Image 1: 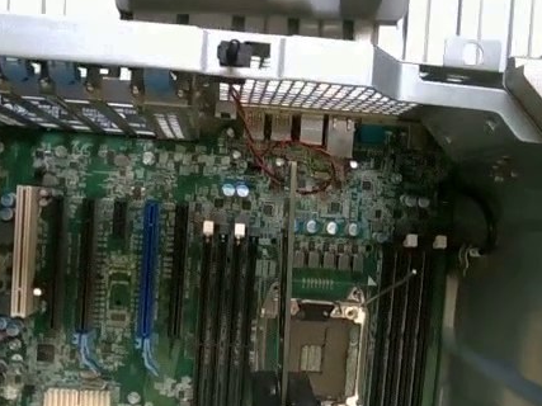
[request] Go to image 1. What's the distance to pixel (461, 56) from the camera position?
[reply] 0.223m
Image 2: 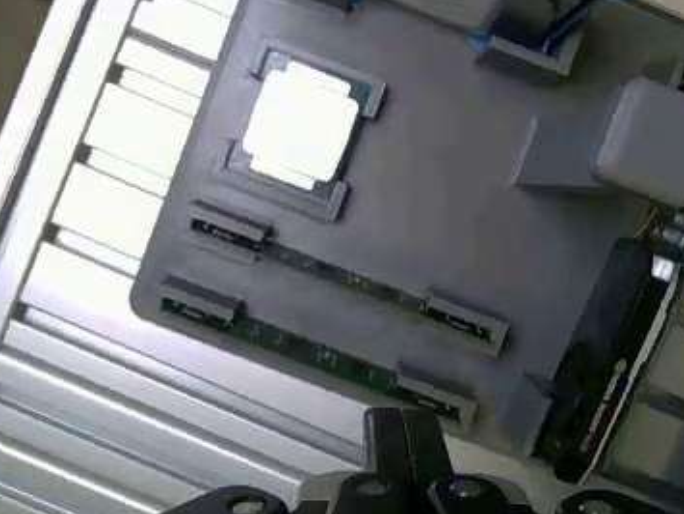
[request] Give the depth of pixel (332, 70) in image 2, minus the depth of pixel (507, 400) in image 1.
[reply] 0.042m
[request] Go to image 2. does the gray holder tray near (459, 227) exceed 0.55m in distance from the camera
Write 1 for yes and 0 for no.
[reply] 0
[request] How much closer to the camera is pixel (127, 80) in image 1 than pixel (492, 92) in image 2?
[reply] 0.108m
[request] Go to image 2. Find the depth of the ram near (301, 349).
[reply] 0.339m
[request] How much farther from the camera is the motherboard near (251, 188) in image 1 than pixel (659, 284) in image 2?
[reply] 0.079m
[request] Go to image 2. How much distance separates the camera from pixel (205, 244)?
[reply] 0.317m
